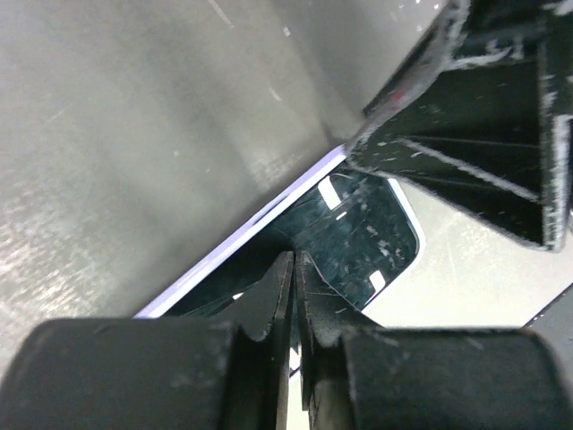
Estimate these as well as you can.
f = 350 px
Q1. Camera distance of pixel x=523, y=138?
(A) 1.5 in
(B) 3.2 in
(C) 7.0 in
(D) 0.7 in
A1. B

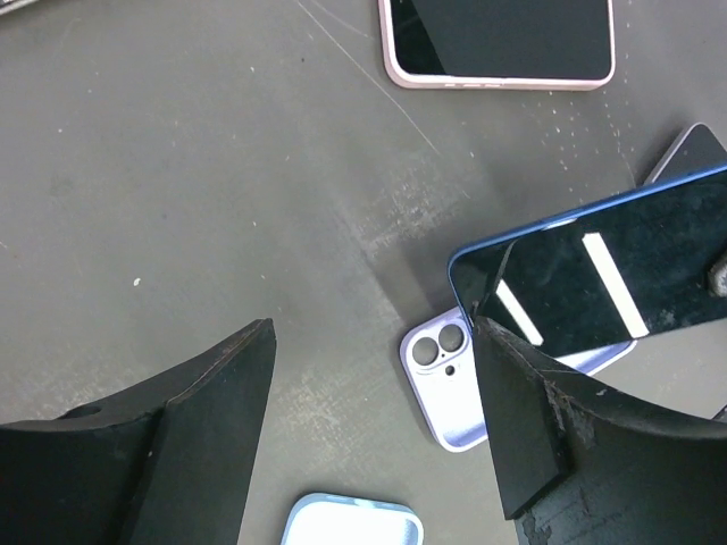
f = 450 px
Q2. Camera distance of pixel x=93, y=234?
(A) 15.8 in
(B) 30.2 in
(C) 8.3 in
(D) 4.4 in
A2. C

